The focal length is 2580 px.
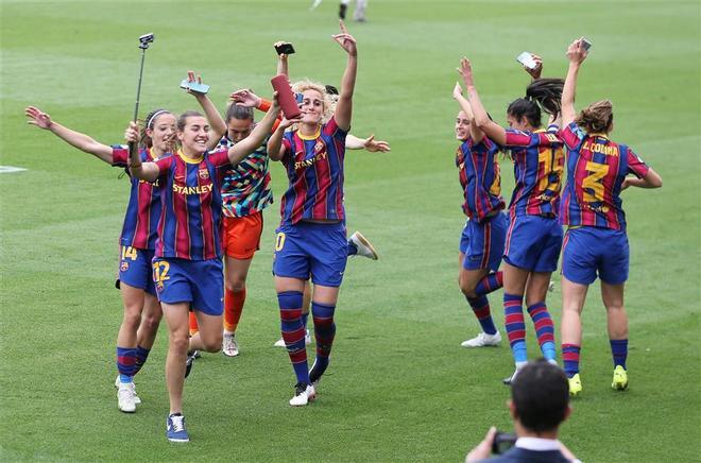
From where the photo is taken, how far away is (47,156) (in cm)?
3231

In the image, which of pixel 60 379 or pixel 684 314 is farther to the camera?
pixel 684 314

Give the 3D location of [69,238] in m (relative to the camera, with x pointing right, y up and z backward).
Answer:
(-2.81, -0.07, -25.78)

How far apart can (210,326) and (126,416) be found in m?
0.94

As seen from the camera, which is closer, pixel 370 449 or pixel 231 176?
pixel 370 449

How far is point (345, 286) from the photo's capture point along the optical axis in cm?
2425

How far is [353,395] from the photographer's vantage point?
723 inches

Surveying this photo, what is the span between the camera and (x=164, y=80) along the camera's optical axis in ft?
139

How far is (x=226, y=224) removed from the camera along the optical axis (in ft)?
64.8

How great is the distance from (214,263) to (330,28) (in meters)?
41.2

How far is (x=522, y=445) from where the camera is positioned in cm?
902

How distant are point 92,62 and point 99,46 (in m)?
3.36

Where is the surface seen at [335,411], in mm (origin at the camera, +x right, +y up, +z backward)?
(-106, -1234, -17672)

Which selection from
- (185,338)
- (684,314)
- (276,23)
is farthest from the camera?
(276,23)

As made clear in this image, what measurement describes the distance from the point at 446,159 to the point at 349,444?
1942 cm

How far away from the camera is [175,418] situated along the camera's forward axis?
16047 millimetres

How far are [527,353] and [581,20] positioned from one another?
4661 cm

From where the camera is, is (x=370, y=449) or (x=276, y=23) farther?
(x=276, y=23)

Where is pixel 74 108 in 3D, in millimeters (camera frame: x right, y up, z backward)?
(-4029, 1793, -37687)

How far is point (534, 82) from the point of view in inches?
774

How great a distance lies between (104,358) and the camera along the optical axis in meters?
19.2

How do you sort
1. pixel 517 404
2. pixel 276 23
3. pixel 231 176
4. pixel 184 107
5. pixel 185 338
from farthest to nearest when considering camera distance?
1. pixel 276 23
2. pixel 184 107
3. pixel 231 176
4. pixel 185 338
5. pixel 517 404

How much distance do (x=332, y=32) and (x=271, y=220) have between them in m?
27.8
